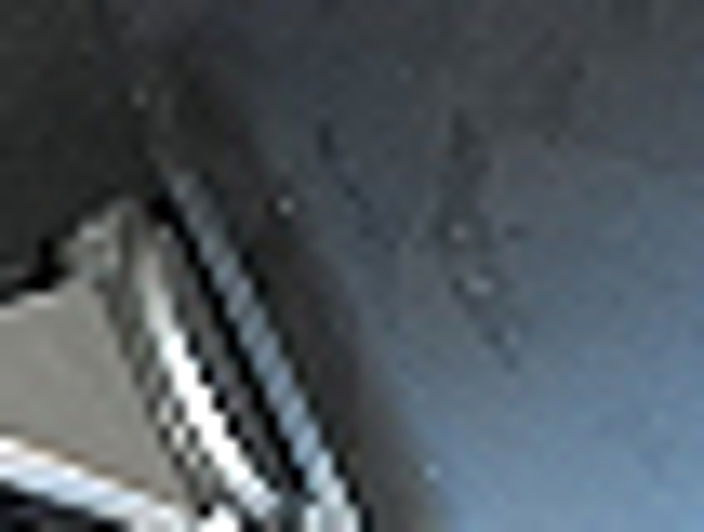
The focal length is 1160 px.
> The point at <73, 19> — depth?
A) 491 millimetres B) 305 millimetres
A
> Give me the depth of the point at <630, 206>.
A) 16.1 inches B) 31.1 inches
A
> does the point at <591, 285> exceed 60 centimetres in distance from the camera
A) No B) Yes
A
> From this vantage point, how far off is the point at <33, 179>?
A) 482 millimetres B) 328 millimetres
A
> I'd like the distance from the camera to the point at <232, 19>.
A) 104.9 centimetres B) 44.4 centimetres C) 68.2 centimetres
B
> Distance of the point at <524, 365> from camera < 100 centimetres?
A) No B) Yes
B
